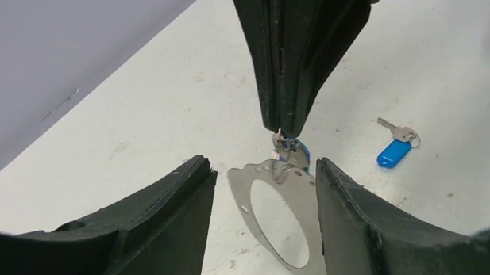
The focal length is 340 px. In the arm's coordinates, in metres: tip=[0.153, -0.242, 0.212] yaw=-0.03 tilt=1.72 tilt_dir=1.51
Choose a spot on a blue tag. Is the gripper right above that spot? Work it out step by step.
Blue tag: at (398, 148)
Going straight down, the gripper lands: below the picture
Error right in the picture ~ 0.097 m
Error up in the picture ~ 0.172 m
Picture right, in the arm's axes = (cos(yaw), sin(yaw)) = (cos(-0.03), sin(-0.03)) = (1.000, -0.030)
Picture up, in the arm's axes = (-sin(yaw), cos(yaw)) = (0.030, 1.000)
Move = error right * picture right + error up * picture up = 0.097 * (1.000, -0.030) + 0.172 * (0.030, 1.000) = (0.102, 0.169) m
Goal = tip + move = (0.153, -0.242) + (0.102, 0.169) = (0.255, -0.073) m
Distance to move = sqrt(0.102**2 + 0.169**2) = 0.197 m
Lined up (within 0.02 m)? 0.197 >= 0.02, so no
